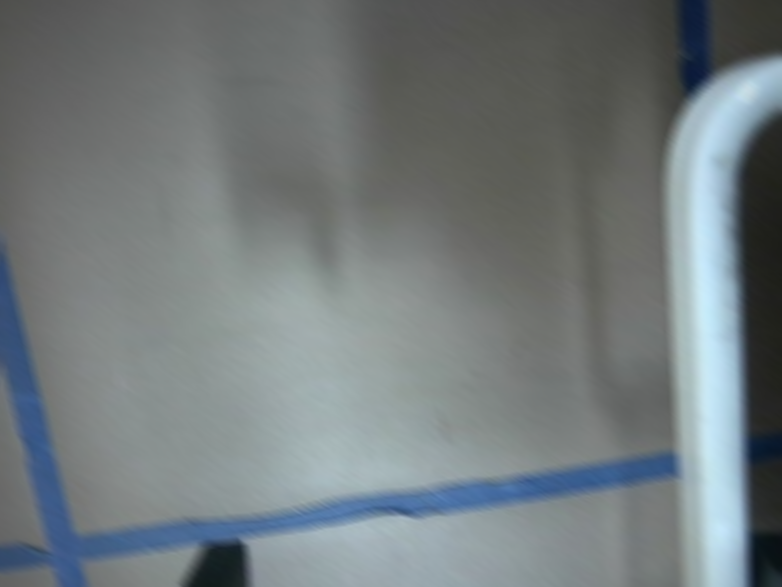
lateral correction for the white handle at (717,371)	Right.
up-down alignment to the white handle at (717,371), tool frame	Up by 40 millimetres.
